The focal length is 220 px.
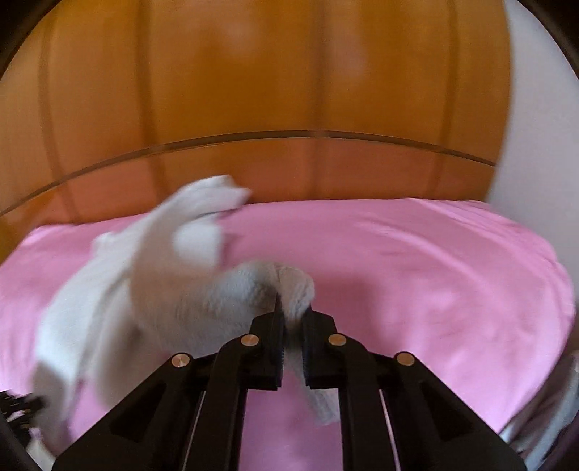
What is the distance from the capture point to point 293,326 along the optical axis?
0.109 metres

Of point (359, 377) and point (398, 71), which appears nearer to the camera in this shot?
point (359, 377)

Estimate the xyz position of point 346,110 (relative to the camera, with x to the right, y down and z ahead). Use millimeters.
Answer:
(102, -236, 328)

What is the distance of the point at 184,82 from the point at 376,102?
33.3 centimetres

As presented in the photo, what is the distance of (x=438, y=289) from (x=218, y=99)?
46.3 cm

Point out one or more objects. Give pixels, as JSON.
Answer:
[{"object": "bed cover", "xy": [416, 272]}]

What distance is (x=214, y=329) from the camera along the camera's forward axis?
0.166 m

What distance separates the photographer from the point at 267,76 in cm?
27.9

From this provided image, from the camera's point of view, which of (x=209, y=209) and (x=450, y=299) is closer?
(x=450, y=299)

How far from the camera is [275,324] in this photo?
0.329ft

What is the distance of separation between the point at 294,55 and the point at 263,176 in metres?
0.239

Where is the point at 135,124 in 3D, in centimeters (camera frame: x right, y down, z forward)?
(-28.7, -22.8, 30.2)

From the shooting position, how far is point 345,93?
1.001 feet

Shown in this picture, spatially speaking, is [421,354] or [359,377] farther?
[421,354]

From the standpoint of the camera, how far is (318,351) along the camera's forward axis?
8.3cm

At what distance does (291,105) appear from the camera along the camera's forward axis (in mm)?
320

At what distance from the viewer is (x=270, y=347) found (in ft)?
0.277

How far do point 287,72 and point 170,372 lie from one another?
0.385 metres
